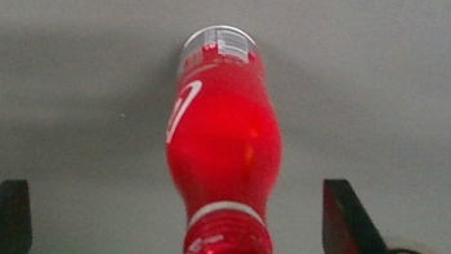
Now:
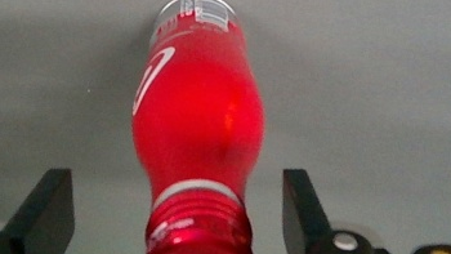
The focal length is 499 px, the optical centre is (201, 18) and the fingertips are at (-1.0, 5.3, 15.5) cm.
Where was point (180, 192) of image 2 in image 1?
[211, 213]
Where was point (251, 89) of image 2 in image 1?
[271, 118]
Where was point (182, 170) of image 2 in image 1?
[212, 193]
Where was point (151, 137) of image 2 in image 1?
[184, 163]
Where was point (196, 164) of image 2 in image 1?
[224, 188]
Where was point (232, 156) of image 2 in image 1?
[254, 181]
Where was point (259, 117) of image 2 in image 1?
[278, 144]
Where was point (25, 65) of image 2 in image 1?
[59, 85]
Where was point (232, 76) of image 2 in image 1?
[253, 107]
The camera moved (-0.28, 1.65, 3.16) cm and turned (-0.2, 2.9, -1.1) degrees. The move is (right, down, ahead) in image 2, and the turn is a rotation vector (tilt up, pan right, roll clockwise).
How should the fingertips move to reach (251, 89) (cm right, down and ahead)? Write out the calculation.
Match in image 1: (271, 118)
Lens distortion: small
Without the rotation = (271, 118) rotated by (0.2, -2.9, 1.1) degrees = (243, 117)
Parallax in y = 117 − 89 = 28 px
Pixels from centre = 117 − 18 = 99 px
Depth = (focal length × move down − pixels from centre × move ahead) ÷ parallax = (499 × 1.65 − 99 × 3.16) ÷ 28 = (823.35 − 312.84) ÷ 28 = 510.51 ÷ 28 = 18.2 cm
Right of the camera = (x − centre x) × depth ÷ focal length = (251 − 201) × 18.2 ÷ 499 = 1.8 cm
Down from the camera = (y − centre y) × depth ÷ focal length = (89 − 18) × 18.2 ÷ 499 = 2.6 cm
Offset = (right, down, depth) − fingertips = (1.8, 2.6, 18.2) − (-1.0, 5.3, 15.5) = (2.8, -2.7, 2.7) cm
Between the fingers? no
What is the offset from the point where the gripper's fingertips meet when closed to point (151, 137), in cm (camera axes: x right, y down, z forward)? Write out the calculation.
Match in image 1: (184, 163)
Lens distortion: small
Without the rotation = (184, 163) rotated by (0.2, -2.9, 1.1) degrees = (156, 161)
Parallax in y = 161 − 137 = 24 px
Pixels from centre = 161 − 18 = 143 px
Depth = (focal length × move down − pixels from centre × move ahead) ÷ parallax = (499 × 1.65 − 143 × 3.16) ÷ 24 = (823.35 − 451.88) ÷ 24 = 371.47 ÷ 24 = 15.5 cm
Right of the camera = (x − centre x) × depth ÷ focal length = (151 − 201) × 15.5 ÷ 499 = -1.6 cm
Down from the camera = (y − centre y) × depth ÷ focal length = (137 − 18) × 15.5 ÷ 499 = 3.7 cm
Offset = (right, down, depth) − fingertips = (-1.6, 3.7, 15.5) − (-1.0, 5.3, 15.5) = (-0.6, -1.6, 0.0) cm
Between the fingers? maybe
